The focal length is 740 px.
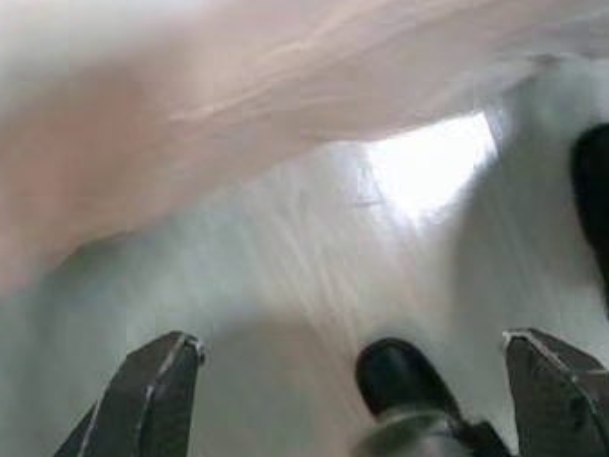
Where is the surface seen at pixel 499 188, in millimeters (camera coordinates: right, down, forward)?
(168, -33, 639)

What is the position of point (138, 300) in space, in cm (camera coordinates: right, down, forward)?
(-14.2, 6.3, 63.4)

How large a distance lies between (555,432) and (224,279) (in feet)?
1.82

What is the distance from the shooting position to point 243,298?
0.64m

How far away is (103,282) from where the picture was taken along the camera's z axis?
2.082 feet

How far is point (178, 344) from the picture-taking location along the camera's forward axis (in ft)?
0.33

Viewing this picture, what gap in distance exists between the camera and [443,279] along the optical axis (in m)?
0.65

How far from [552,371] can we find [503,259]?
0.57 m

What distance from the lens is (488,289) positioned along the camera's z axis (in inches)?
25.44

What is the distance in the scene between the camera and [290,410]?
657 mm

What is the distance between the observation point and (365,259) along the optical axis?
0.64 metres

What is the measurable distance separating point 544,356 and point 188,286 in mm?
556

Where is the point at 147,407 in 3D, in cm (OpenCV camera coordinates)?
(-1.8, 2.1, 8.4)

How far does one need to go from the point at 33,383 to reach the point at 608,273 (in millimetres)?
498

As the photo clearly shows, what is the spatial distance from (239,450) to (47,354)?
0.623 ft

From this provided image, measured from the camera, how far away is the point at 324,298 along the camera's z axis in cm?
64.4

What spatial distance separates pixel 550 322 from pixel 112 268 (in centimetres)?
38.3

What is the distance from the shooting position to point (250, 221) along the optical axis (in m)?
0.63
